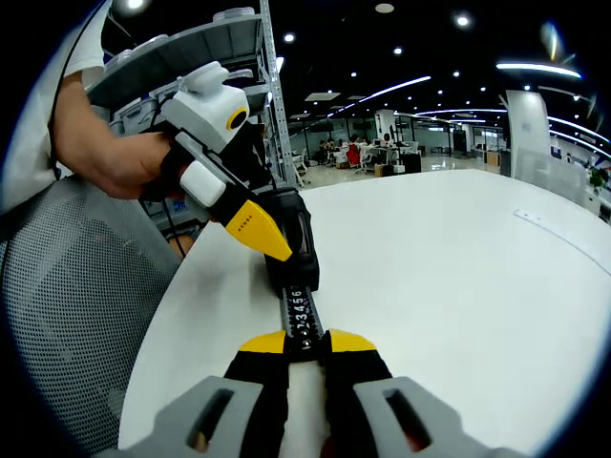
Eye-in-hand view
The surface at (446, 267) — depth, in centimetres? About 16.9 centimetres.
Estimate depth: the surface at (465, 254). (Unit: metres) About 0.179 metres.
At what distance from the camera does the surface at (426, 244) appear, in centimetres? About 21.5 centimetres.
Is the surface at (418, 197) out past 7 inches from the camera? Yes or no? Yes.
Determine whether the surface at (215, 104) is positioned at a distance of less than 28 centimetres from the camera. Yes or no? Yes.
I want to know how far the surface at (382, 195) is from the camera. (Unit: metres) About 0.429 metres.
